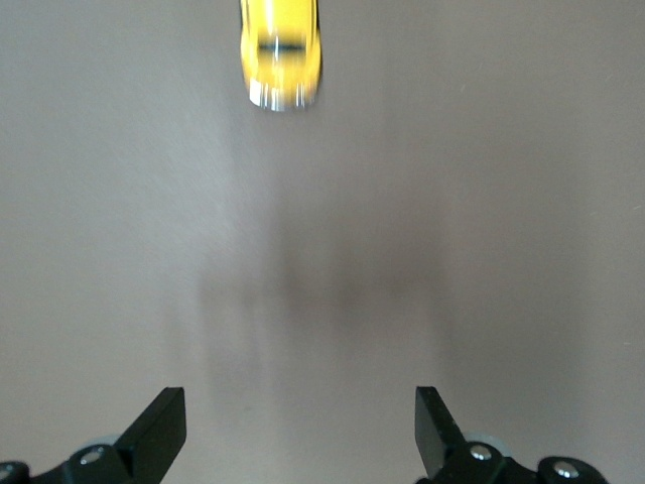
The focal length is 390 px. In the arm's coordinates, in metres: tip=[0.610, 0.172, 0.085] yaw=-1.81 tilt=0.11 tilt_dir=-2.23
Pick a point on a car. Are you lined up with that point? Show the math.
Car: pixel (281, 55)
Where the gripper would land: (295, 322)
Error right in the picture ≈ -0.003 m
Error up in the picture ≈ 0.164 m
Picture right, in the arm's axes = (cos(yaw), sin(yaw)) = (cos(-1.81), sin(-1.81)) = (-0.237, -0.972)
Picture up, in the arm's axes = (-sin(yaw), cos(yaw)) = (0.972, -0.237)
Move = error right × picture right + error up × picture up = -0.003 × (-0.237, -0.972) + 0.164 × (0.972, -0.237) = (0.160, -0.036) m
Target = tip + move = (0.610, 0.172) + (0.160, -0.036) = (0.770, 0.136) m
Length of the move = √(0.160² + (-0.036)²) = 0.164 m
Lined up (within 0.02 m)? 0.164 ≥ 0.02, so no
